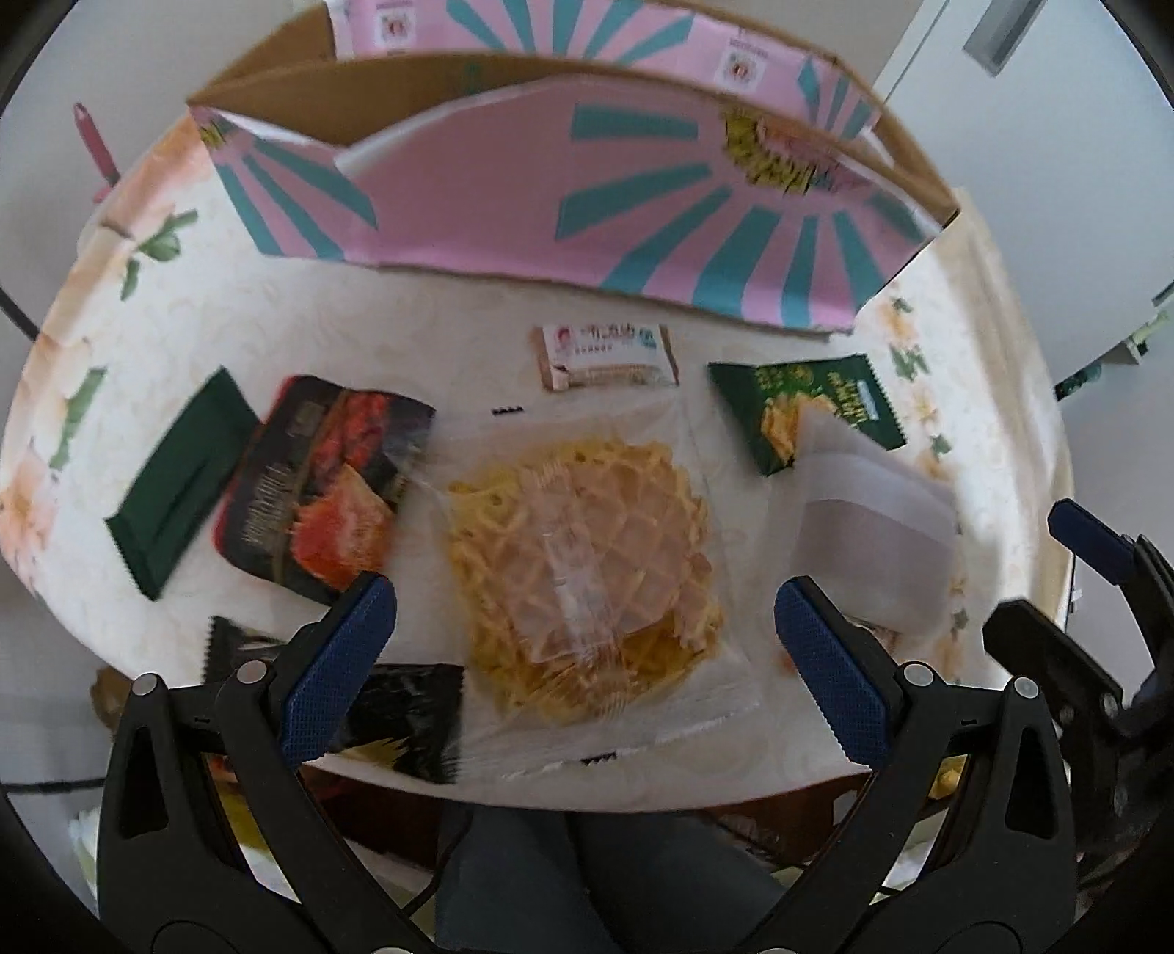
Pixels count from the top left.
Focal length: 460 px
Query: If you reflected this image in a mirror held along its side edge, would the reflection show the black-red packet at (316, 478) to the right or left of the green snack packet at (807, 410)?
Result: Right
Query: With the photo rotated by two full turns, is the green snack packet at (807, 410) to the right or left of the black-red packet at (316, 478)?
Result: Right
